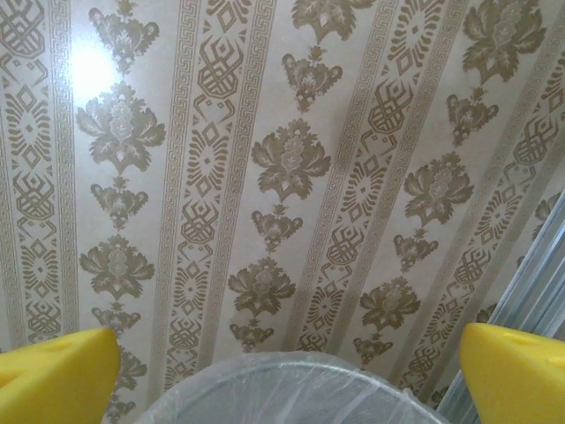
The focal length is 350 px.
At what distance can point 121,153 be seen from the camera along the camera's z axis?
0.935 feet

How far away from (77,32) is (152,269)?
0.207m

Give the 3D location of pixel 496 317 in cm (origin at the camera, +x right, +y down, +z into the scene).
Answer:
(23.8, 11.9, 38.4)

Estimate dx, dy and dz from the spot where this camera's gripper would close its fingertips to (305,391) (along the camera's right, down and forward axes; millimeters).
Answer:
(17, 117, 198)

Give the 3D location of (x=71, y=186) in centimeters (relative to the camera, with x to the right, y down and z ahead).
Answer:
(-18.4, -2.1, 29.4)

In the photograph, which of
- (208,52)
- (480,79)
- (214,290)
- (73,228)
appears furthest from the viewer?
(214,290)

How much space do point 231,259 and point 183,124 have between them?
5.24 inches

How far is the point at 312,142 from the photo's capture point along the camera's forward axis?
0.294 metres

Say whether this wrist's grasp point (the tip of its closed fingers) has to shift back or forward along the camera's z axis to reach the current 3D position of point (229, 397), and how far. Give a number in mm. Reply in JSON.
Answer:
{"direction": "forward", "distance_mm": 169}

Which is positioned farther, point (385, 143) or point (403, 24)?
point (385, 143)

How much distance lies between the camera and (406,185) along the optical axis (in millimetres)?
316

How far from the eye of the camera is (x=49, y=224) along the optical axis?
1.005 feet

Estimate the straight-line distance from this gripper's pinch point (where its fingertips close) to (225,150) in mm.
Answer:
222

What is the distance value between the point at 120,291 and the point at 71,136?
15.4 cm

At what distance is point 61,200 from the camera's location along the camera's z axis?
0.978 ft

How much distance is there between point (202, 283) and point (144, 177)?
11.8 centimetres

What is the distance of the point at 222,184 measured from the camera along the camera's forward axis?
0.303 m

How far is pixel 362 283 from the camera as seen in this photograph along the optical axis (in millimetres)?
361

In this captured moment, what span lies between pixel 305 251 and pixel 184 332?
160 mm

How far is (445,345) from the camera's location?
1.337ft

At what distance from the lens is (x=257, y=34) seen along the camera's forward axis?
0.840 feet

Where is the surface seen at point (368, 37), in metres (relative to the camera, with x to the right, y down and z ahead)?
(0.064, -0.133, 0.262)

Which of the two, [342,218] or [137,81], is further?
[342,218]

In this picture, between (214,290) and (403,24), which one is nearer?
(403,24)

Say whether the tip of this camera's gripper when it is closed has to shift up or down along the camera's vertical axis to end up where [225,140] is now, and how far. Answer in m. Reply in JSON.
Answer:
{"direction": "up", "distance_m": 0.095}

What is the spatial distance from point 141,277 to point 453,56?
13.36 inches

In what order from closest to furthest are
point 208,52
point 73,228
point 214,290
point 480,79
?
1. point 208,52
2. point 480,79
3. point 73,228
4. point 214,290
